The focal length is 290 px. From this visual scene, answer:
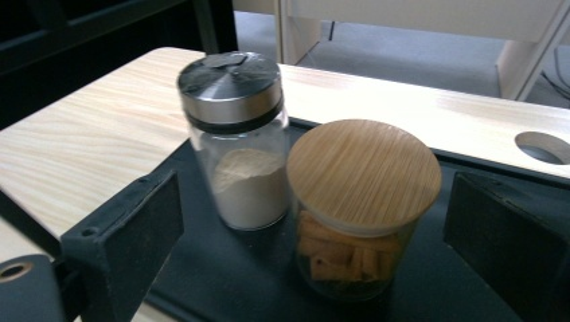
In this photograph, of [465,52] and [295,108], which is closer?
[295,108]

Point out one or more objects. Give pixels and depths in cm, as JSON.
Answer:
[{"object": "brushed-metal lid", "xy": [233, 93], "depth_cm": 14.7}, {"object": "flat bamboo lid", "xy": [359, 201], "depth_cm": 13.6}]

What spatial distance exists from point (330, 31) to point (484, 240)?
271.5 cm

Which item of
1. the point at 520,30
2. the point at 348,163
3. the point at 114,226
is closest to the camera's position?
the point at 114,226

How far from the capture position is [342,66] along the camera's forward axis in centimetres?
203.2

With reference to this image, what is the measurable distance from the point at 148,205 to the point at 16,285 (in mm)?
28

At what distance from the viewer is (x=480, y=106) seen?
0.379 metres

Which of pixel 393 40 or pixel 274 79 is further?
pixel 393 40

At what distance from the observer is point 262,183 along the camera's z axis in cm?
19.8

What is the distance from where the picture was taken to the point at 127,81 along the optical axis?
456 millimetres

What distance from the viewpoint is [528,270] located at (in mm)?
66

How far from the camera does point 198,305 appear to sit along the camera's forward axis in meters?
0.191

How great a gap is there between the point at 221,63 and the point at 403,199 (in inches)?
4.78

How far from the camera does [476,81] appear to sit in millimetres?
1815

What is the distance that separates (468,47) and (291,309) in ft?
8.587

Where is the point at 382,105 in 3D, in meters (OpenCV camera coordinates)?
(0.129, -0.074, 0.387)

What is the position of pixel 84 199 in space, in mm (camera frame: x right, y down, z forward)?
(-191, 36, 276)

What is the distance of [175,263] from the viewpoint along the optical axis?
215 millimetres
